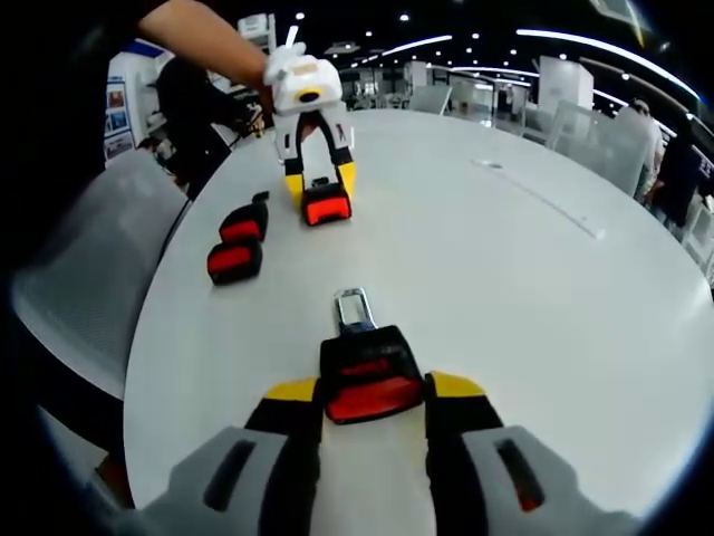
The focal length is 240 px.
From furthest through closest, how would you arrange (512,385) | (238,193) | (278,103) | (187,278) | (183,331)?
(238,193) > (187,278) > (278,103) > (183,331) > (512,385)

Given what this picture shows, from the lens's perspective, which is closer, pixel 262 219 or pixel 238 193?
pixel 262 219

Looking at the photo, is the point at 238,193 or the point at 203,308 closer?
the point at 203,308

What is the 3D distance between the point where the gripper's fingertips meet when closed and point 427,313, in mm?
65

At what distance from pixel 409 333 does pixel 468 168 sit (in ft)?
1.249

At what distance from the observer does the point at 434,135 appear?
2.019 feet

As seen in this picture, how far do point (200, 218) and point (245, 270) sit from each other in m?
0.239

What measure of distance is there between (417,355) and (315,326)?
0.073m

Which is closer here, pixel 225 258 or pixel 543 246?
pixel 225 258

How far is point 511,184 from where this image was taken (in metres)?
0.337

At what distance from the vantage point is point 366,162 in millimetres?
425

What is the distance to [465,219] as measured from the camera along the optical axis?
0.825 feet

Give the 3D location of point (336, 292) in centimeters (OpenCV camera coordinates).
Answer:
(-2.3, 1.4, 18.4)

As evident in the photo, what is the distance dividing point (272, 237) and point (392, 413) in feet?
0.719

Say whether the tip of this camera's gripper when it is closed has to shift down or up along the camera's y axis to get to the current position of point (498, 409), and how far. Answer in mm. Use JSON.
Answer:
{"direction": "down", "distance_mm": 18}

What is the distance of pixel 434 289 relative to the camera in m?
0.179

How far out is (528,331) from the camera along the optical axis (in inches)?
5.57

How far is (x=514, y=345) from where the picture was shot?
13.5 cm

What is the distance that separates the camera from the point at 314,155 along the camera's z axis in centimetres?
50.4

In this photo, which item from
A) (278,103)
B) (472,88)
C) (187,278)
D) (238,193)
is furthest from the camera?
(472,88)

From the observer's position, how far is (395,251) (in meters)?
0.216

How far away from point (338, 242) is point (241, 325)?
0.121 metres

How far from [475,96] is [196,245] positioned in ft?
21.391

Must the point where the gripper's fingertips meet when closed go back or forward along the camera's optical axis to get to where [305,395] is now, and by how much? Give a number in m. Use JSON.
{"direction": "back", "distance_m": 0.040}

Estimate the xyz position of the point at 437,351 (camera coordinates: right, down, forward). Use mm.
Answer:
(47, 50, 141)

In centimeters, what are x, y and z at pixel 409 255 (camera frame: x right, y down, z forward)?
(4.1, -1.7, 21.0)

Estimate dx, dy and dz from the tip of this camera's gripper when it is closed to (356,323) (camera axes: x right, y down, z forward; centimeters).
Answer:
(-1.0, -2.9, 3.0)
